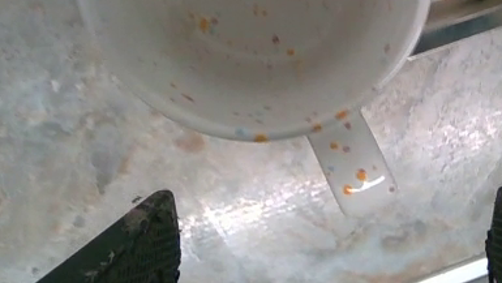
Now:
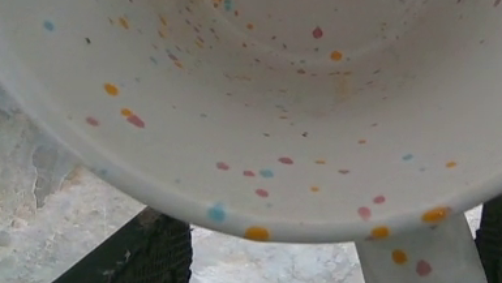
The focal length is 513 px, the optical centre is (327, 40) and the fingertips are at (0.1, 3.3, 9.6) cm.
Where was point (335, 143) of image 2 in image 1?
[294, 99]
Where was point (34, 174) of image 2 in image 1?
[94, 171]
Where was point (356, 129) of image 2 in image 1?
[306, 91]
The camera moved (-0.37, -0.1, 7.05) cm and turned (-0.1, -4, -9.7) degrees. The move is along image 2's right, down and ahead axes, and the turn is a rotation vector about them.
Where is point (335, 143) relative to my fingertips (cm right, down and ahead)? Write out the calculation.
Match in image 1: (294, 99)
Lens distortion: small
Without the rotation = (294, 99) rotated by (0.1, 4, 9.7) degrees = (320, 95)
Shift in y = 95 - 143 = -48 px
Pixels from centre = 95 - 40 = 55 px
Depth = (focal length × move down - pixels from centre × move ahead) / shift = (513 × (-0.1) - 55 × 7.05) / (-48) = (-51.3 - 387.75) / (-48) = -439.05 / (-48) = 9.1 cm
Right of the camera = (x - centre x) × depth / focal length = (335 - 327) × 9.1 / 513 = 0.1 cm
Down from the camera = (y - centre y) × depth / focal length = (143 - 40) × 9.1 / 513 = 1.8 cm
Offset = (right, down, depth) - fingertips = (0.1, 1.8, 9.1) - (0.1, 3.3, 9.6) = (0.0, -1.5, -0.5) cm
Between the fingers? maybe
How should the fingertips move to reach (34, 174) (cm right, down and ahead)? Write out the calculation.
Match in image 1: (94, 171)
Lens distortion: small
Without the rotation = (94, 171) rotated by (0.1, 4, 9.7) degrees = (118, 129)
Shift in x = 118 - 34 = 84 px
Pixels from centre = 118 - 327 = -209 px
Depth = (focal length × move right - pixels from centre × move ahead) / shift = (513 × (-0.37) - (-209) × 7.05) / 84 = (-189.81 - (-1473.45)) / 84 = 1283.64 / 84 = 15.3 cm
Right of the camera = (x - centre x) × depth / focal length = (34 - 327) × 15.3 / 513 = -8.7 cm
Down from the camera = (y - centre y) × depth / focal length = (174 - 40) × 15.3 / 513 = 4.0 cm
Offset = (right, down, depth) - fingertips = (-8.7, 4.0, 15.3) - (0.1, 3.3, 9.6) = (-8.8, 0.7, 5.7) cm
Between the fingers? no
